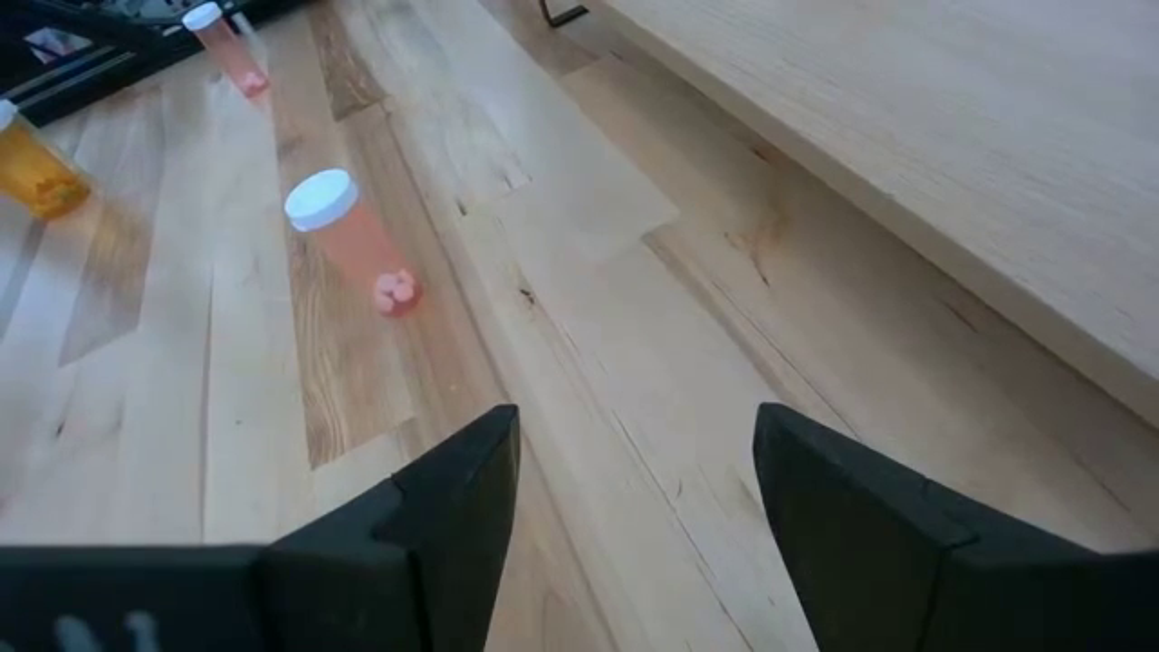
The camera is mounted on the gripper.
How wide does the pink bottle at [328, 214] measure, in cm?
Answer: Something like 2.5 cm.
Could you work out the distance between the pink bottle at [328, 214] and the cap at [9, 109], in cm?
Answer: Around 35.8 cm, point to point.
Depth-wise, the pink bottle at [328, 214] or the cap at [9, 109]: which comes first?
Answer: Closer: the pink bottle
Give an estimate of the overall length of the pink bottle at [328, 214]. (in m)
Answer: It comes to about 0.067 m.
